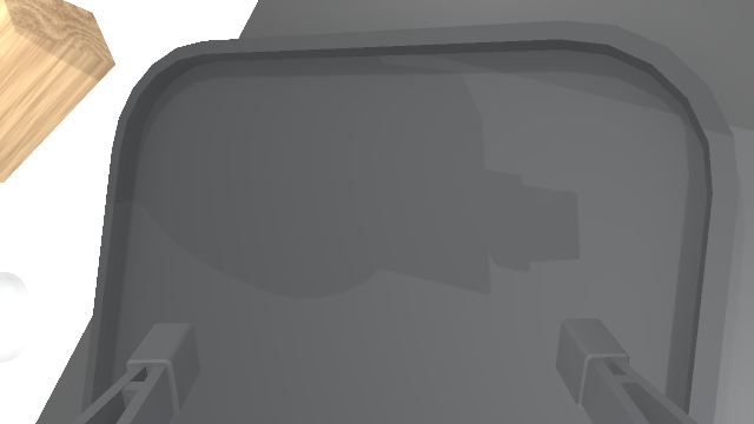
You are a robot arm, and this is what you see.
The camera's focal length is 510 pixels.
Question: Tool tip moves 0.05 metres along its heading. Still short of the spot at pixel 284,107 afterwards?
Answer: Yes

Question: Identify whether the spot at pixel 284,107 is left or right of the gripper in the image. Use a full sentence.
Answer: The lateral correction needed for the spot at pixel 284,107 is to the left.

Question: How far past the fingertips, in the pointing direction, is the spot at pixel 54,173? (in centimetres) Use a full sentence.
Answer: The approach depth from the fingertips to the spot at pixel 54,173 is about 17.2 centimetres.

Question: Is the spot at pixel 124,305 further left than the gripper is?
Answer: Yes

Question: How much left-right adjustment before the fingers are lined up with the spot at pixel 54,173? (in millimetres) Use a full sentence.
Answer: To line the gripper up with the spot at pixel 54,173, it needs to move 177 millimetres to the left.

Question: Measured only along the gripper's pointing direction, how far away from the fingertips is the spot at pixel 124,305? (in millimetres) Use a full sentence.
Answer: Along the tool axis, the spot at pixel 124,305 sits beyond the tool tip by 118 millimetres.

